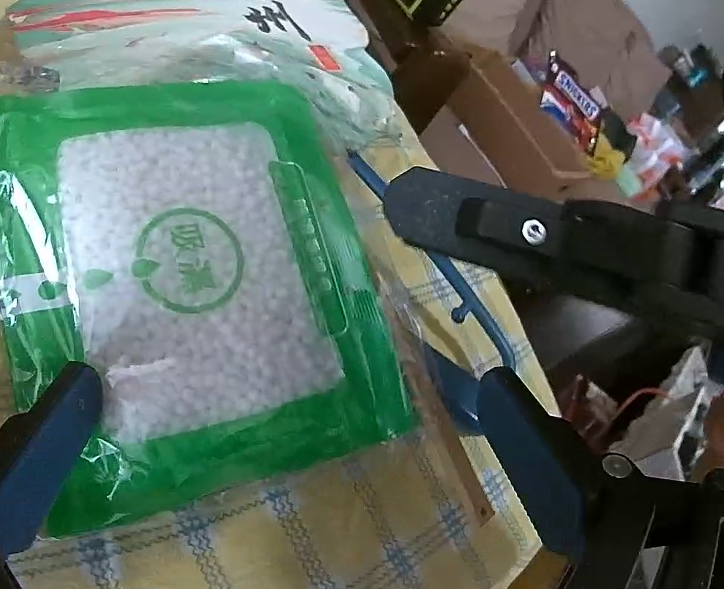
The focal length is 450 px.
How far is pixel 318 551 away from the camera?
12.7cm

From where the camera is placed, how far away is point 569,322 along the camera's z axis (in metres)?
1.519

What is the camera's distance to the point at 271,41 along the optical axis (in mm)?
183

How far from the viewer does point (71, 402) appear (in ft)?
0.272

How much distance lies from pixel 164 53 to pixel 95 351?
127mm

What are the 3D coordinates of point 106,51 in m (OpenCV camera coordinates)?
(-0.101, -0.097, 0.141)

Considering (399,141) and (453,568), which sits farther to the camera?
(399,141)

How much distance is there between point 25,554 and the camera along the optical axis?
0.260 ft

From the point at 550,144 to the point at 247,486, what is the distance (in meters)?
0.918

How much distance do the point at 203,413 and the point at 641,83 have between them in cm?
206.7

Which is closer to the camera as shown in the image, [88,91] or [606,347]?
[88,91]

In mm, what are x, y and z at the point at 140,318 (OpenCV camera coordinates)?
(-58, 8, 109)

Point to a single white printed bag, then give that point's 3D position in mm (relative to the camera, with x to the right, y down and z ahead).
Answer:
[205,11], at (-71, -135, 176)

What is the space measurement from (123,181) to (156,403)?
64 millimetres

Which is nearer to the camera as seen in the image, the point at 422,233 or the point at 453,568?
the point at 422,233

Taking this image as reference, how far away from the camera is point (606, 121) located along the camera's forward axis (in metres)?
1.154

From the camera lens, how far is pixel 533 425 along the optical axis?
0.282ft

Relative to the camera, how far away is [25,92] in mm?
137
